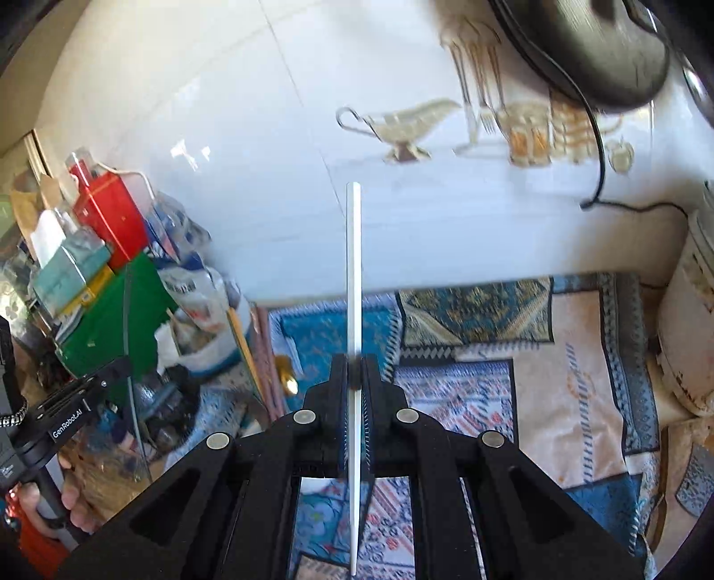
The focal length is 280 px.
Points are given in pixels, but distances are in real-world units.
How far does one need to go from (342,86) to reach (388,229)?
0.191 metres

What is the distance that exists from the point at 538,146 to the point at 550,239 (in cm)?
13.1

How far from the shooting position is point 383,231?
0.359 meters

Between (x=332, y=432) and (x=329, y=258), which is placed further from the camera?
(x=329, y=258)

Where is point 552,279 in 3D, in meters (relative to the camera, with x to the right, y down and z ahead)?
(0.299, -0.022, 0.325)

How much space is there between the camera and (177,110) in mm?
272

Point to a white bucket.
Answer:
(689,321)

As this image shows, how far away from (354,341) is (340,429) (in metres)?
0.053

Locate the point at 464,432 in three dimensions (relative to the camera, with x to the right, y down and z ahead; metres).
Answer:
(0.142, 0.169, 0.289)

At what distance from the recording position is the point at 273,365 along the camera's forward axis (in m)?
0.268

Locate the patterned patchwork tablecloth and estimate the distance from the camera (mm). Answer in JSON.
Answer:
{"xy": [567, 388], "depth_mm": 266}

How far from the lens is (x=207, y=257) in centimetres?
48.2

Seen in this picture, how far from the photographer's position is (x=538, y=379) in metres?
0.295

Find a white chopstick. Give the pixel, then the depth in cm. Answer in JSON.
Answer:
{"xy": [353, 277], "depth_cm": 13.0}

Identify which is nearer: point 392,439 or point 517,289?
point 392,439

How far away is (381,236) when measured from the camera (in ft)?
1.196

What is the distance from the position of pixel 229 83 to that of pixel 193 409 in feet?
1.608

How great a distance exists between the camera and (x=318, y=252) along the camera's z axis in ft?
1.354

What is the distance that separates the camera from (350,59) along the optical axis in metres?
0.208

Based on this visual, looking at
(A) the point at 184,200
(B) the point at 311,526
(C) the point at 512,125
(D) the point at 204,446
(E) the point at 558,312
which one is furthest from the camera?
(A) the point at 184,200
